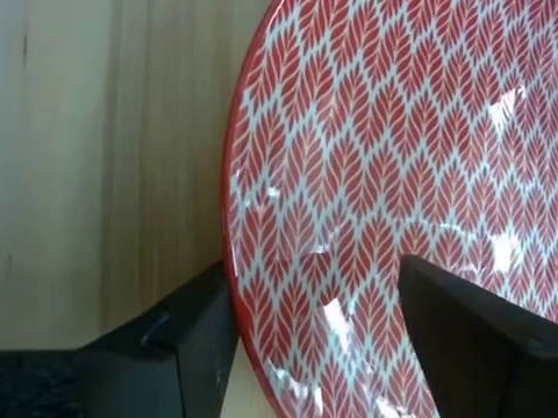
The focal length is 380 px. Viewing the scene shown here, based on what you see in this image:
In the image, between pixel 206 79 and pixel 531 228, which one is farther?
pixel 531 228

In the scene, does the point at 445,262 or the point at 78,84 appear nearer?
the point at 78,84

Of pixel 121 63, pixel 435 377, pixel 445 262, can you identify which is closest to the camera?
pixel 435 377

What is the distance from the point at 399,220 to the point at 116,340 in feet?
0.290

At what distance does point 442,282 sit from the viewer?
82 mm

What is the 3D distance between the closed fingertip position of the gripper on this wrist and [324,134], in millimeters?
40

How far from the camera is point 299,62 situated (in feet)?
0.343

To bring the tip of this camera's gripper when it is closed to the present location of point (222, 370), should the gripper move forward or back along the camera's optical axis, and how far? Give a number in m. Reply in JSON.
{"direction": "back", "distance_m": 0.026}

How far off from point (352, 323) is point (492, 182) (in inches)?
2.86

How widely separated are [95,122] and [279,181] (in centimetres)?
5.0

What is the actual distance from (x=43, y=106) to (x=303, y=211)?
72mm

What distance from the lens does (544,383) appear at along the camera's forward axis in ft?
0.166

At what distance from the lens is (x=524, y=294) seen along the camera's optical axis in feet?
0.433

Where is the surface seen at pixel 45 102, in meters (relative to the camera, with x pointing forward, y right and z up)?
(0.096, -0.058, 0.027)

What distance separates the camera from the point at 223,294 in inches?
3.24

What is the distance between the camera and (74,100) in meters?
0.099

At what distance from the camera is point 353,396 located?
11.0cm

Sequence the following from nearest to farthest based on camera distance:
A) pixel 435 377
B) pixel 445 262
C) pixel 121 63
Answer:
pixel 435 377 < pixel 121 63 < pixel 445 262

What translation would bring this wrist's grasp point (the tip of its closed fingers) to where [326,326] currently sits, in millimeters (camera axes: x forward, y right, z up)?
(0, -3, -17)

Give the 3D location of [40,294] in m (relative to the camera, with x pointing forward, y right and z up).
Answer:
(0.093, -0.057, -0.020)

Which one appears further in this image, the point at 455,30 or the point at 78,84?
the point at 455,30

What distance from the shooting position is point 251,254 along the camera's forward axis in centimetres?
9.7

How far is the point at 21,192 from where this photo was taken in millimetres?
93

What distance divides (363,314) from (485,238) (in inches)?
2.14

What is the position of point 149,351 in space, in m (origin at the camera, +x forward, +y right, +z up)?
(0.059, -0.020, -0.022)

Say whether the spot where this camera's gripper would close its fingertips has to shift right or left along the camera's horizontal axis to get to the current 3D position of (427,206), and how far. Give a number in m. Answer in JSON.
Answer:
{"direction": "right", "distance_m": 0.033}

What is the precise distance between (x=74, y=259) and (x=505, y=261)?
13.7 cm
